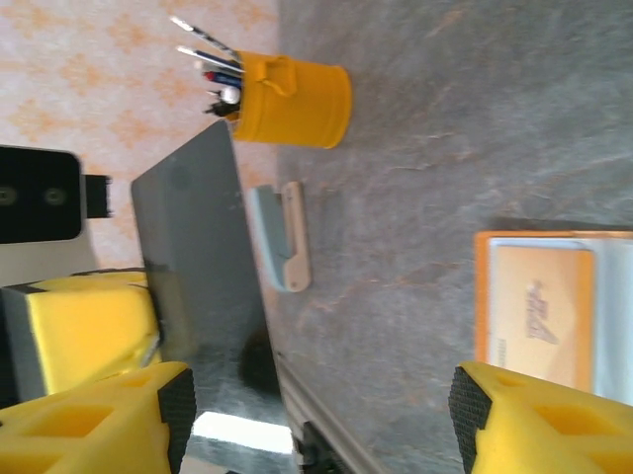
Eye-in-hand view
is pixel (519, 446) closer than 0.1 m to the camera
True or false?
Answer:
True.
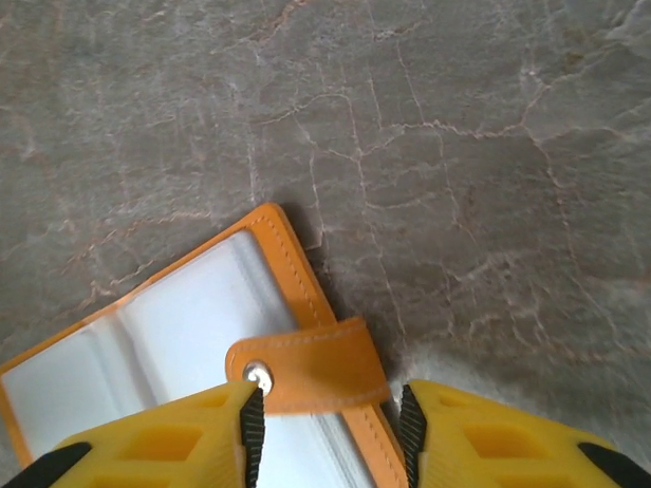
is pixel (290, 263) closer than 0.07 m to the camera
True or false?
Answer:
False.
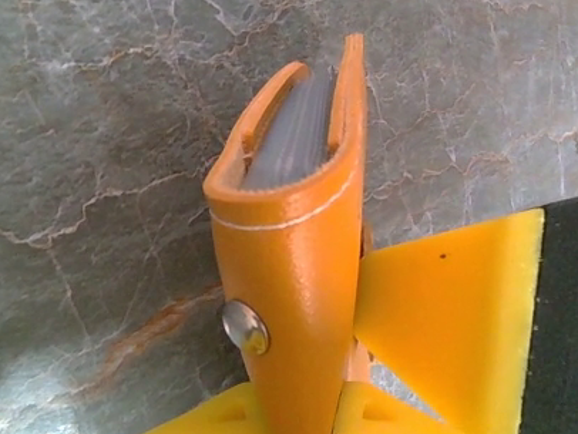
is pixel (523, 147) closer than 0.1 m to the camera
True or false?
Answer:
False.
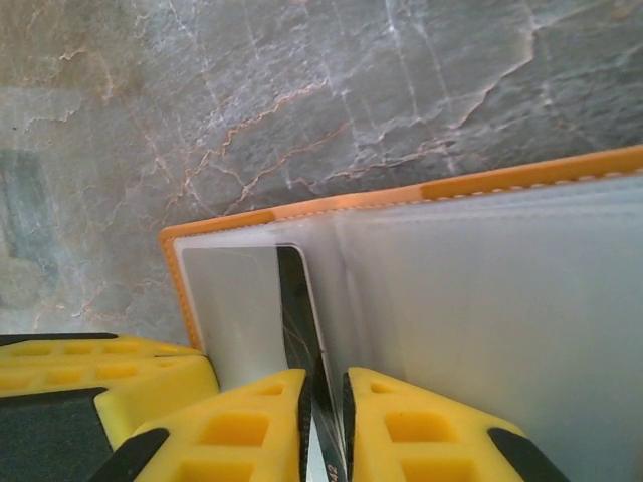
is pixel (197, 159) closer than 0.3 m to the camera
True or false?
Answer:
True.
